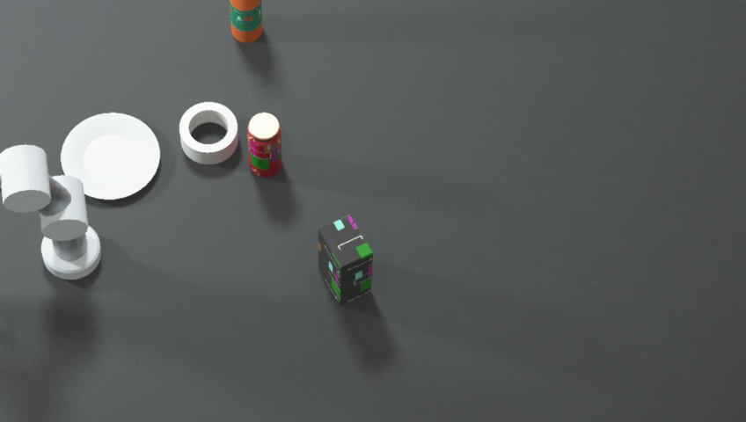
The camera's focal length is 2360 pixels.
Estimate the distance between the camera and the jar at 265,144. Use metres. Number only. 4.35
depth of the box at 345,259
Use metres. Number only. 4.21
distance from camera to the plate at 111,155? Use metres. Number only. 4.48
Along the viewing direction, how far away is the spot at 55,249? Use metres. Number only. 4.32
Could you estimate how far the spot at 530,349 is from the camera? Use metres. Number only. 4.32
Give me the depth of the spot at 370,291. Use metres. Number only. 4.36
